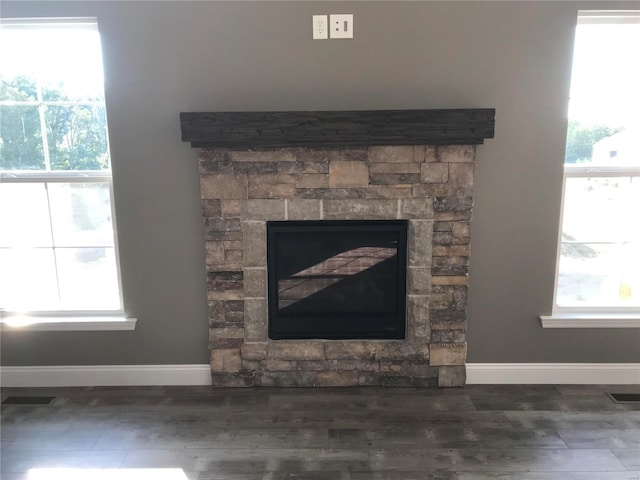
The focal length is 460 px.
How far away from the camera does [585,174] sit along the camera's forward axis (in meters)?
2.62

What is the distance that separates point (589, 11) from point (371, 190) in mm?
1479

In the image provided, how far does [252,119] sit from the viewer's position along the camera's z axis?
2.40m

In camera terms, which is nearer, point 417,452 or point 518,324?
point 417,452

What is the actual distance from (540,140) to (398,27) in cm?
100

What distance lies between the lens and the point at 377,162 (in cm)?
251

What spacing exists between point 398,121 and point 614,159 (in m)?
1.32

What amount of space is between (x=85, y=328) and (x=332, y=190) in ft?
5.54

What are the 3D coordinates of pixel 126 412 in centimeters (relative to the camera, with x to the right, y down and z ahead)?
(-106, 94, 251)

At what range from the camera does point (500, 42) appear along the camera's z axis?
8.05 feet

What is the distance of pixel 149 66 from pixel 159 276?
1181 millimetres

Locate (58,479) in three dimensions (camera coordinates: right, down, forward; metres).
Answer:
(-1.14, 1.04, 2.00)

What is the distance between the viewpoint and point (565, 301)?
9.14 feet

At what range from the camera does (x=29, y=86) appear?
8.57 feet

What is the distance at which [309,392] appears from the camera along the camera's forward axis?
2670 millimetres

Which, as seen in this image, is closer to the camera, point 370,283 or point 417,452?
point 417,452

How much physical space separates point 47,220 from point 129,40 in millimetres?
1150

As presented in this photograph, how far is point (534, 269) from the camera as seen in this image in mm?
2684

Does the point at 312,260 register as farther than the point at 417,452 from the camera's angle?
Yes

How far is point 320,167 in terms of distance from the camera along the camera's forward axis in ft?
8.27

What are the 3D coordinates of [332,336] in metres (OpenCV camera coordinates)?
(0.07, 0.57, 2.70)
